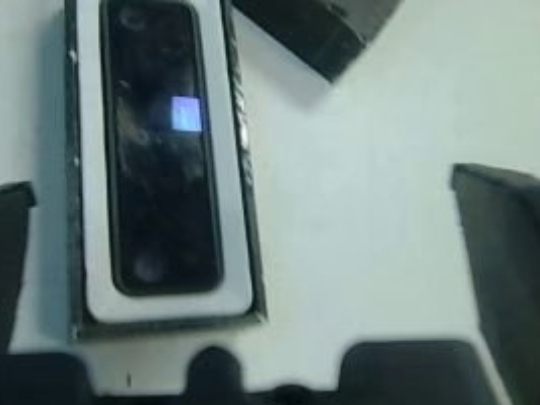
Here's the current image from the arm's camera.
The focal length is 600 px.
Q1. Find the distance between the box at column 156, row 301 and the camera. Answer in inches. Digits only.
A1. 5.6

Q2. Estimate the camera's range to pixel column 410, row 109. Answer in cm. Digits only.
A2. 21.7

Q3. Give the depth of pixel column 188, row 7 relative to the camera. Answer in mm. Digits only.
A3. 172

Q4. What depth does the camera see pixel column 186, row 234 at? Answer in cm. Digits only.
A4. 15.1

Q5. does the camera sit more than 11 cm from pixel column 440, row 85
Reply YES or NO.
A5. YES.

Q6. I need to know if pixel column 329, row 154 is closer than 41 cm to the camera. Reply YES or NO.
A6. YES.

